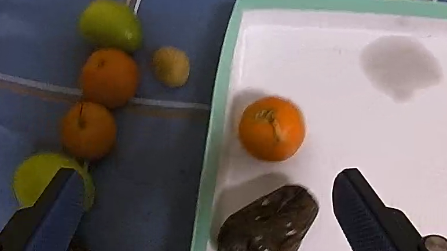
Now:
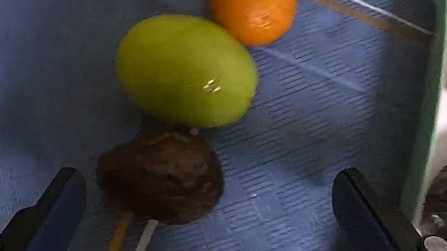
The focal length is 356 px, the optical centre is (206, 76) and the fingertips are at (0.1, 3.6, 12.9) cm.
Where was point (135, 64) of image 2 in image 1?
[19, 189]
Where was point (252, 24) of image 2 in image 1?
[84, 148]
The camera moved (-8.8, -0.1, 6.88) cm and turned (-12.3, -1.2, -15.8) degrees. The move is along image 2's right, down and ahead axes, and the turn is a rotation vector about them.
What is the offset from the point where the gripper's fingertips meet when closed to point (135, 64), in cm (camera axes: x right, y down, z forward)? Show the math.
In image 1: (19, 189)
Lens distortion: too large to triangulate
Depth ≈ 11.8 cm
Right of the camera = (x - centre x) × depth / focal length = (135 - 206) × 11.8 / 356 = -2.4 cm
Down from the camera = (y - centre y) × depth / focal length = (64 - 76) × 11.8 / 356 = -0.4 cm
Offset = (right, down, depth) - fingertips = (-2.4, -0.4, 11.8) - (0.1, 3.6, 12.9) = (-2.5, -4.0, -1.1) cm
Would closing now pinch that exact spot? no
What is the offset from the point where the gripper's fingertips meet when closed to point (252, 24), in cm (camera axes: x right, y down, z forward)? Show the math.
In image 1: (84, 148)
Lens distortion: small
Corrected for the turn = (84, 148) rotated by (12.3, 1.2, 15.8) degrees = (89, 37)
Parallax in x = 89 - 252 = -163 px
Pixels from centre = 89 - 206 = -117 px
Depth = (focal length × move right - pixels from centre × move ahead) / parallax = (356 × (-8.8) - (-117) × 6.88) / (-163) = (-3132.8 - (-804.96)) / (-163) = -2327.84 / (-163) = 14.3 cm
Right of the camera = (x - centre x) × depth / focal length = (252 - 206) × 14.3 / 356 = 1.8 cm
Down from the camera = (y - centre y) × depth / focal length = (24 - 76) × 14.3 / 356 = -2.1 cm
Offset = (right, down, depth) - fingertips = (1.8, -2.1, 14.3) - (0.1, 3.6, 12.9) = (1.7, -5.7, 1.4) cm
Would closing now pinch that exact spot? no
